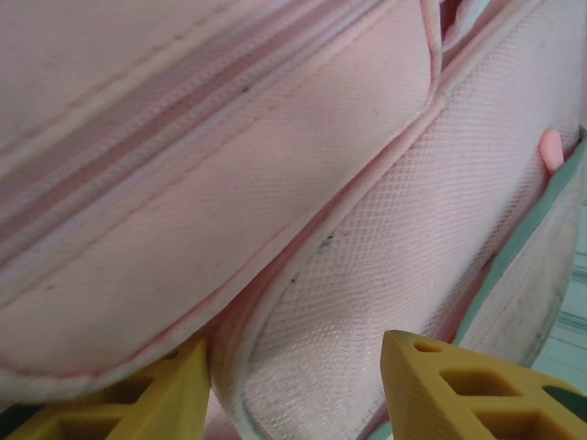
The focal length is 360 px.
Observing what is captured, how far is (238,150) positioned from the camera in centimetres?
6.6

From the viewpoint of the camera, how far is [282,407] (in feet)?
0.32

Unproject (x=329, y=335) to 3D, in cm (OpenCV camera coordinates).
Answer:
(1.1, 3.3, 10.0)

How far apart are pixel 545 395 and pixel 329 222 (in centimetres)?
5.2

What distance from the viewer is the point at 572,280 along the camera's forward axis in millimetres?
531

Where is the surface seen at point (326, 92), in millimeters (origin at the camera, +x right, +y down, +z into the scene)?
(8, -26, 74)

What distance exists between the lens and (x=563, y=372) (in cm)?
53.4

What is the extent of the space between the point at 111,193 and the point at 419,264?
9.6 centimetres

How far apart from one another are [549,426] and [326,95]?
6.9 centimetres

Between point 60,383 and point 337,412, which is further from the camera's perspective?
point 337,412

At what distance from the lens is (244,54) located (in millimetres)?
62

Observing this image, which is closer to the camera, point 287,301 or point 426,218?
point 287,301

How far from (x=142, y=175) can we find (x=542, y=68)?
15.4 cm

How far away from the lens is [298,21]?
66 mm

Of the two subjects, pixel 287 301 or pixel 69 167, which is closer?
pixel 69 167

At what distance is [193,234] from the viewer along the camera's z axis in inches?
2.60

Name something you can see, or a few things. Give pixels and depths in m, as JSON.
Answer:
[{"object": "bag", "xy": [348, 274], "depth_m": 0.096}]

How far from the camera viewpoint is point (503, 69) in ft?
0.39
